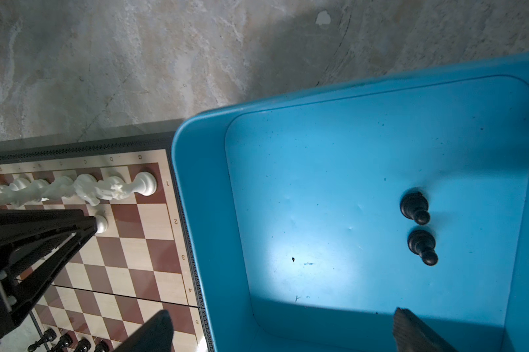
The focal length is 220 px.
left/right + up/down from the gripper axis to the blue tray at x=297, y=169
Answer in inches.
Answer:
It's 0.5 in right and 1.2 in up in the gripper's frame.
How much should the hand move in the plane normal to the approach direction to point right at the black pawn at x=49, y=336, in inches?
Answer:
Shift 11.8 in left and 7.7 in down.
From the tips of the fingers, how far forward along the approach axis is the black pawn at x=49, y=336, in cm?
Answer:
Approximately 12.3 cm.
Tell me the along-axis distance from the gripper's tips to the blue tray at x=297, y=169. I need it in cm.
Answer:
Approximately 8.7 cm.
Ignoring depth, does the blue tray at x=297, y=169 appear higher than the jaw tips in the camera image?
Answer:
Yes.
